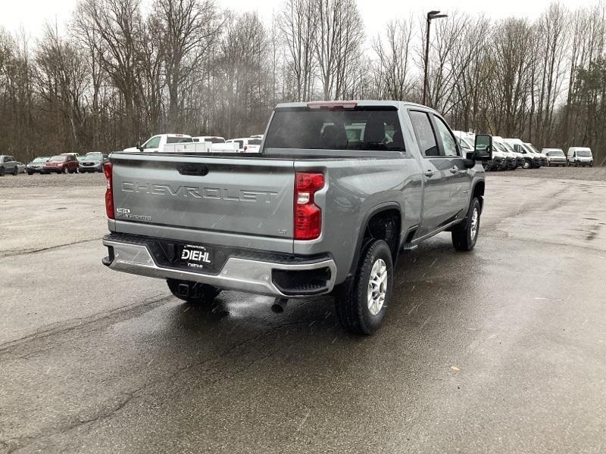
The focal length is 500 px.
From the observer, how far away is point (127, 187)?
393 centimetres

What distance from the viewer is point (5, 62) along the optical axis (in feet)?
142

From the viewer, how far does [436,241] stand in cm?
852

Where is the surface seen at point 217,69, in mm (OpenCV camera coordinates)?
(-7609, -14102, 45031)

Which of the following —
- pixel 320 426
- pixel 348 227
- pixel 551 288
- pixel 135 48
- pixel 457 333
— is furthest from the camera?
pixel 135 48

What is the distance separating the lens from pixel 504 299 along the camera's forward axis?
528cm

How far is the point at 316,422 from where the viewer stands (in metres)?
2.86

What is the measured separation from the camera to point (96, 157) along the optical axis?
3647cm

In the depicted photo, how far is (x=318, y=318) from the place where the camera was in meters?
4.64

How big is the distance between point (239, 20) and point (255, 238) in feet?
160

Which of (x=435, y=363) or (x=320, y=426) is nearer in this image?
(x=320, y=426)

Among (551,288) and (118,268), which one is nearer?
(118,268)

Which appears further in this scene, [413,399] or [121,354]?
[121,354]

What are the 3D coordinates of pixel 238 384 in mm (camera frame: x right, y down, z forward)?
(-426, 1033, 3314)

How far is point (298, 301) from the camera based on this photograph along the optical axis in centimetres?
514

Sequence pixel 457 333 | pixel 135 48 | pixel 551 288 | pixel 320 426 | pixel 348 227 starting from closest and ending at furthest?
pixel 320 426, pixel 348 227, pixel 457 333, pixel 551 288, pixel 135 48

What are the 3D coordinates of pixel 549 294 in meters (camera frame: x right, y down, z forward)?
(2.68, 0.74, 5.47)

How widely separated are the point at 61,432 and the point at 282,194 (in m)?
1.85

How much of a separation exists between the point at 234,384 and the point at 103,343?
1.32 meters

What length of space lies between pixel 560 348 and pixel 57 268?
5736mm

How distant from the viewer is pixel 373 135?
200 inches

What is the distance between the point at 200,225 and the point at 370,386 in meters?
1.60

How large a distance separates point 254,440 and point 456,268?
456 centimetres
